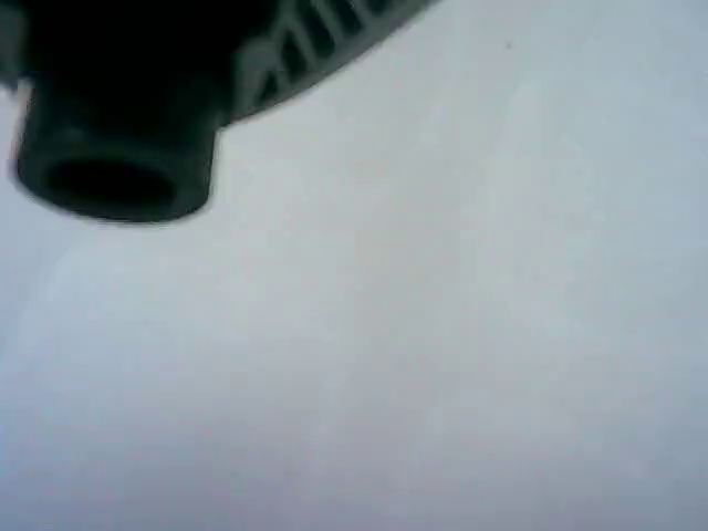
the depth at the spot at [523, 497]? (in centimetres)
I'd say 22.8 cm.
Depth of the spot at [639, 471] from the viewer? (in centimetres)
It's roughly 22.4 cm from the lens.
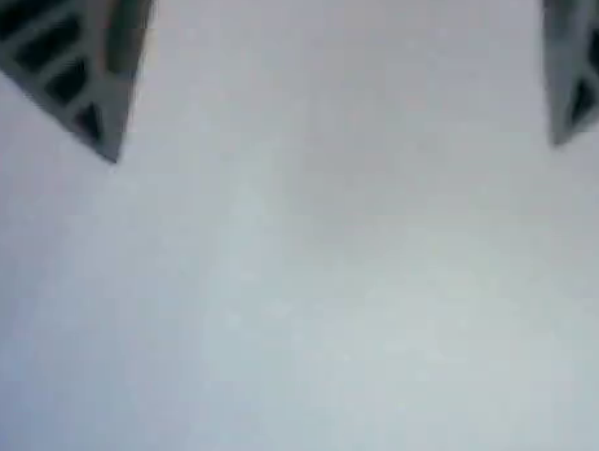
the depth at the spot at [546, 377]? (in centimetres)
I'd say 15.8 cm.
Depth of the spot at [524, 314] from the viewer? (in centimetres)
It's roughly 16.4 cm from the lens.
